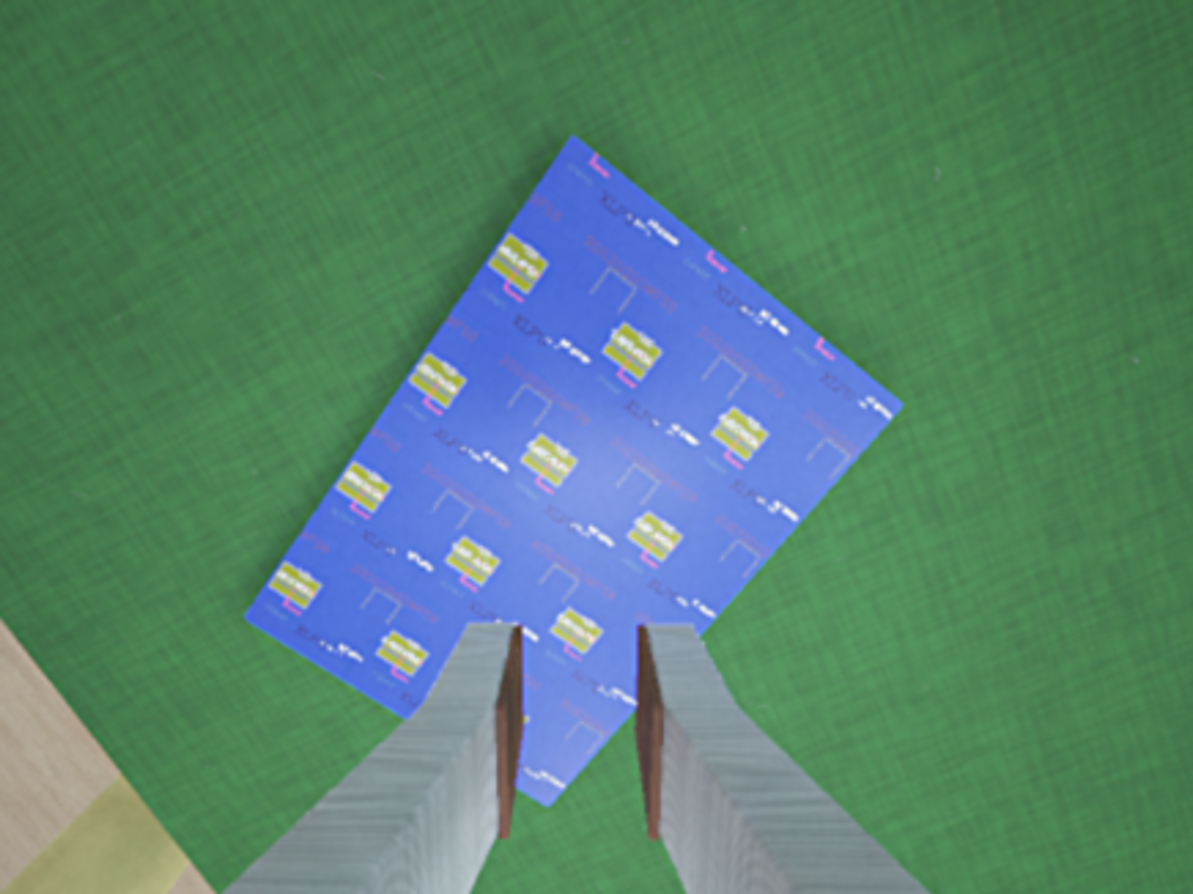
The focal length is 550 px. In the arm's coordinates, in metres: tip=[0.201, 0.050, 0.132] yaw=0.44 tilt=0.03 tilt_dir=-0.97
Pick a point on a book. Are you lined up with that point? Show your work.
Book: pixel (574, 467)
Where the gripper would land: (579, 487)
Error right in the image: about -0.002 m
Error up in the image: about 0.008 m
Image right, in the arm's axes = (cos(yaw), sin(yaw)) = (cos(0.44), sin(0.44)) = (0.905, 0.426)
Image up, in the arm's axes = (-sin(yaw), cos(yaw)) = (-0.426, 0.905)
Move = error right * image right + error up * image up = -0.002 * (0.905, 0.426) + 0.008 * (-0.426, 0.905) = (-0.005, 0.006) m
New position = tip + move = (0.201, 0.050) + (-0.005, 0.006) = (0.196, 0.056) m
Distance to move = sqrt((-0.005)^2 + 0.006^2) = 0.008 m
Lined up (within 0.02 m)? 0.008 < 0.02, so yes
